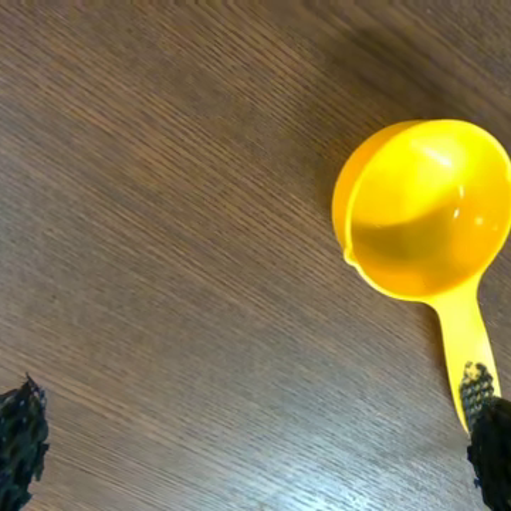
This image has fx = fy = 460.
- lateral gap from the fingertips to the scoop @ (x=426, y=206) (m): right by 0.066
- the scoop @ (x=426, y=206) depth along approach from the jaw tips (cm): 11.0
